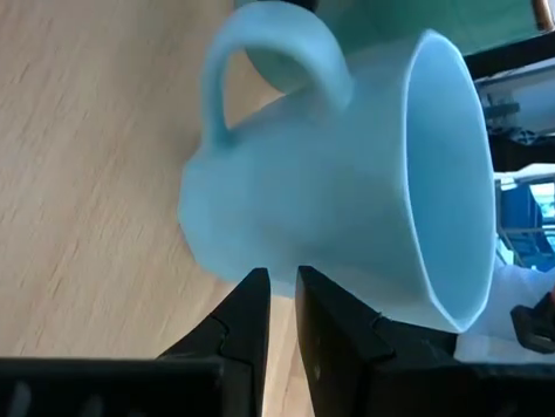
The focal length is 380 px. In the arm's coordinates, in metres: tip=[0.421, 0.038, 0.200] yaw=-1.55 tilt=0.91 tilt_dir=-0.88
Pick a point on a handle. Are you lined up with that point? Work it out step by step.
Handle: at (272, 25)
Spot straight below the gripper: (163, 280)
Gap right in the picture ≈ -0.018 m (measured in the arm's xy plane; from this camera angle, the point appears right of the landing spot)
Gap up in the picture ≈ 0.066 m
Picture right, in the arm's axes = (cos(yaw), sin(yaw)) = (cos(-1.55), sin(-1.55)) = (0.021, -1.000)
Picture up, in the arm's axes = (-sin(yaw), cos(yaw)) = (1.000, 0.021)
Move = gap right * picture right + gap up * picture up = -0.018 * (0.021, -1.000) + 0.066 * (1.000, 0.021) = (0.066, 0.019) m
New position = tip + move = (0.421, 0.038) + (0.066, 0.019) = (0.487, 0.057) m
Distance to move = sqrt(0.066^2 + 0.019^2) = 0.069 m
Lined up (within 0.02 m)? 0.069 >= 0.02, so no
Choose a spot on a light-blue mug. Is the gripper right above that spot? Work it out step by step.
Light-blue mug: at (342, 186)
Spot straight below the gripper: (163, 280)
Gap right in the picture ≈ 0.007 m
Gap up in the picture ≈ 0.026 m
Picture right, in the arm's axes = (cos(yaw), sin(yaw)) = (cos(-1.55), sin(-1.55)) = (0.021, -1.000)
Picture up, in the arm's axes = (-sin(yaw), cos(yaw)) = (1.000, 0.021)
Move = gap right * picture right + gap up * picture up = 0.007 * (0.021, -1.000) + 0.026 * (1.000, 0.021) = (0.026, -0.006) m
New position = tip + move = (0.421, 0.038) + (0.026, -0.006) = (0.447, 0.032) m
Distance to move = sqrt(0.026^2 + (-0.006)^2) = 0.027 m
Lined up (within 0.02 m)? 0.027 >= 0.02, so no
